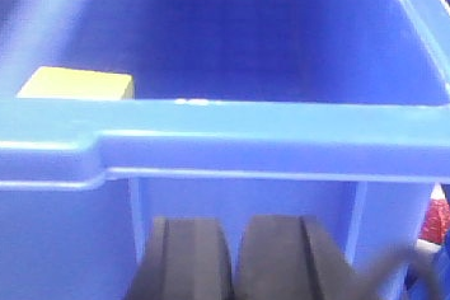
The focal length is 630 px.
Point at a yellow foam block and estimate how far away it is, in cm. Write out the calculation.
Pixel: (50, 81)
Endpoints: (27, 81), (133, 85)
Size in the image = sqrt((133 - 27)**2 + (85 - 81)**2) = 106 px
Real size ~ 6.3 cm
Distance = focal length * real size / size in the image = 630 * 6.3 / 106 = 37.4 cm
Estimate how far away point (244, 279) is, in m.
0.09
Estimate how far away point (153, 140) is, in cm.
16.9
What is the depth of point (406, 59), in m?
0.23
